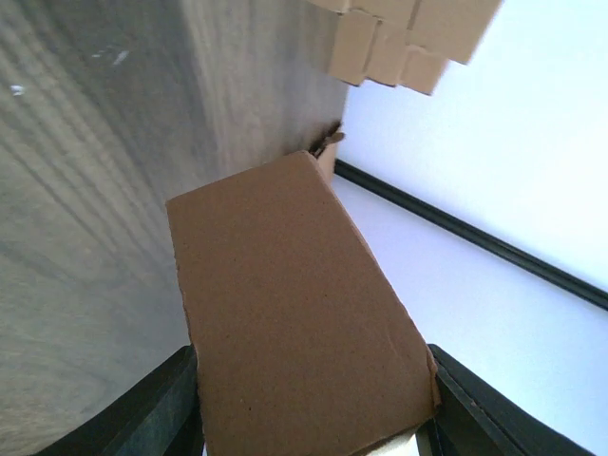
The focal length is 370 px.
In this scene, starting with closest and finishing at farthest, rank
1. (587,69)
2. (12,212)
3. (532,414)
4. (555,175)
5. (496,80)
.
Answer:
(12,212) → (587,69) → (496,80) → (555,175) → (532,414)

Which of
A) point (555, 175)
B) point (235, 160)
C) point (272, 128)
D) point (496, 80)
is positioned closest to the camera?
point (235, 160)

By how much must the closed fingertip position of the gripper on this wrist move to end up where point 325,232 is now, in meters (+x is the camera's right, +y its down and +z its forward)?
(0.004, -0.034, 0.010)

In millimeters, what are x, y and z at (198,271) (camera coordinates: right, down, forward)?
(-30, 11, 102)

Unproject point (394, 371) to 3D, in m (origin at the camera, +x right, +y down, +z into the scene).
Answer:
(0.019, 0.031, 0.081)

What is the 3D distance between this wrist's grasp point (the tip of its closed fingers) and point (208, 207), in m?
0.056

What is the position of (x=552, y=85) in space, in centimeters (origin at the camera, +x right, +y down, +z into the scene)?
(38.1, -22.8, 57.3)

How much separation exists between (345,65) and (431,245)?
20.95 inches

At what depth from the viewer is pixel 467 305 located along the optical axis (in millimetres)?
864

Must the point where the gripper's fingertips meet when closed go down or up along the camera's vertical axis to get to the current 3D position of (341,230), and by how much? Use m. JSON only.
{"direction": "up", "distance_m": 0.035}

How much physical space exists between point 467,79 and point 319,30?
30.7 cm

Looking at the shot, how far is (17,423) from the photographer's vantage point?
0.997 ft

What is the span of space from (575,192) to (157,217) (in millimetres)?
746

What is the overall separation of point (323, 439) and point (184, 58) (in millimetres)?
280

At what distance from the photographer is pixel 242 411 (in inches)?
3.11

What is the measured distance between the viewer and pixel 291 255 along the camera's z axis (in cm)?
10.1

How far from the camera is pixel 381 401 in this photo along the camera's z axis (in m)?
0.078

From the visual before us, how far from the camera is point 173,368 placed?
77mm

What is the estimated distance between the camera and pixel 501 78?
0.605 metres

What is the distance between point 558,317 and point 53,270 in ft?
3.247

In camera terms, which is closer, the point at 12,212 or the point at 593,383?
the point at 12,212

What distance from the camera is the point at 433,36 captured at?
0.327 meters

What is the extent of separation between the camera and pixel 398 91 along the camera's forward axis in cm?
72.4

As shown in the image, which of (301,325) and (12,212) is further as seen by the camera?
(12,212)

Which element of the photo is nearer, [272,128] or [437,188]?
[272,128]

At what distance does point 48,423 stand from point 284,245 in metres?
0.380

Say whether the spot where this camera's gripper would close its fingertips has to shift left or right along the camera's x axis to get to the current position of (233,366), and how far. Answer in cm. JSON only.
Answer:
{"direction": "left", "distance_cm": 1.8}
